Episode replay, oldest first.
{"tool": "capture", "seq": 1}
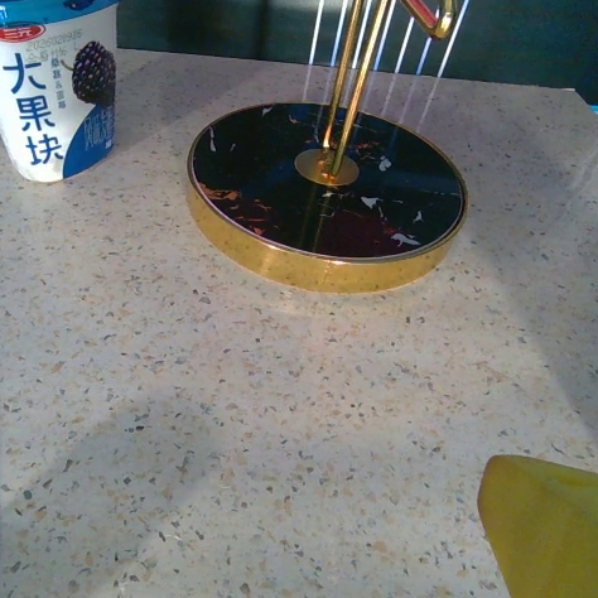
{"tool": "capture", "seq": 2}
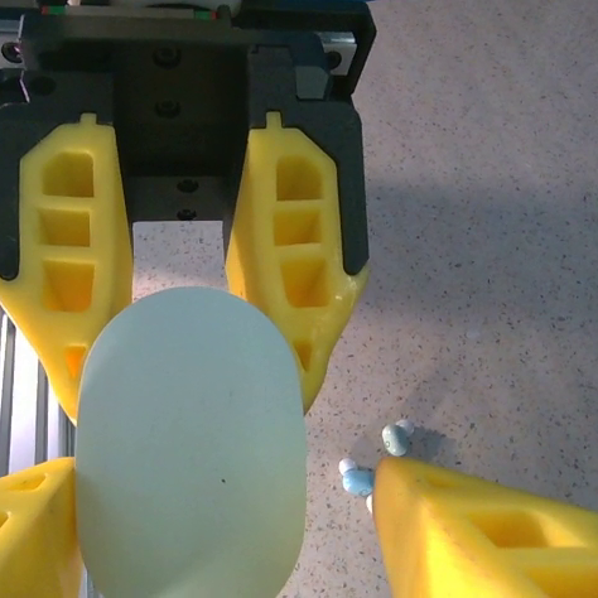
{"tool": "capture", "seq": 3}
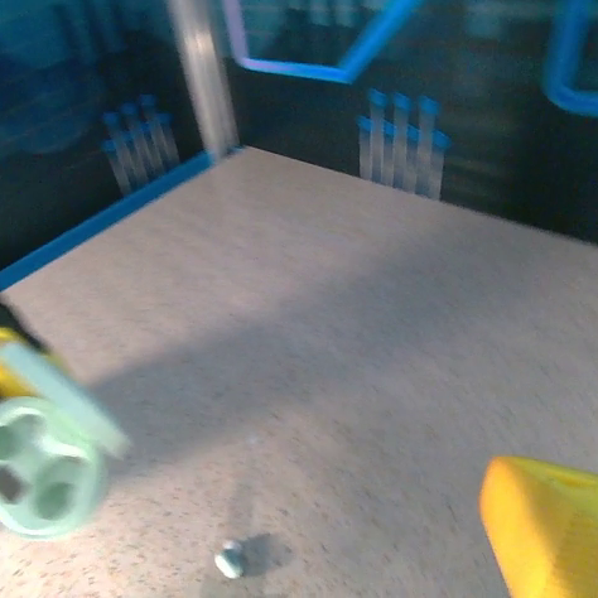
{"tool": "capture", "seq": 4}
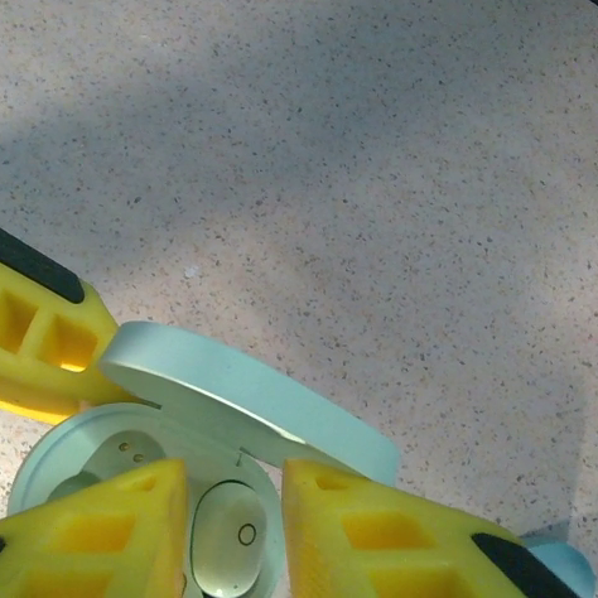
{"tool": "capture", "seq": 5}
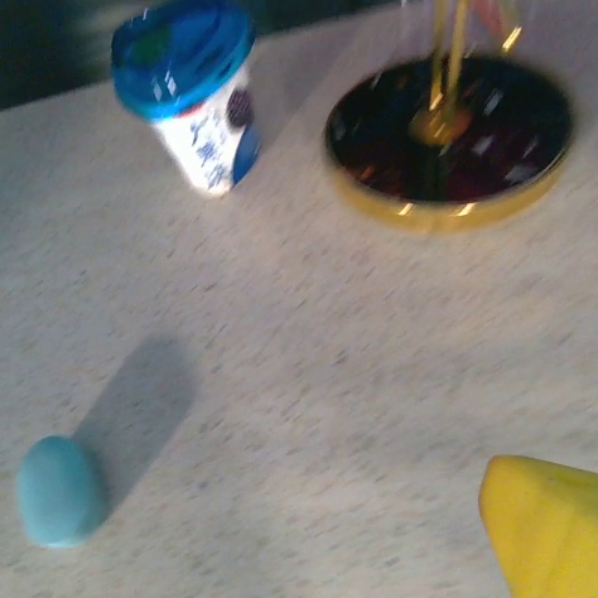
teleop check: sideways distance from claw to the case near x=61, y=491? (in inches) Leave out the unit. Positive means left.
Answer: +3.5
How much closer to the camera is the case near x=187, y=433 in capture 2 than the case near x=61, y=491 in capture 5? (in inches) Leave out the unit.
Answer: 6.9
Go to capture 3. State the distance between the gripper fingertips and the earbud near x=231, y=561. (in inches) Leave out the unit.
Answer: 12.1
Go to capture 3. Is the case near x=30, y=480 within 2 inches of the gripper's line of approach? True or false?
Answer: False
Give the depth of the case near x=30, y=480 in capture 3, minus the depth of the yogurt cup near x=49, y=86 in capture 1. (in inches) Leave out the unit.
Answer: -2.4
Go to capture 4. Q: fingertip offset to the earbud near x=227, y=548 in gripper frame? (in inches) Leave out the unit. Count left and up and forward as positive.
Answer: +0.0, -0.5, -0.2
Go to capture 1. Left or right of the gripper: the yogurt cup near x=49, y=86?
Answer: left
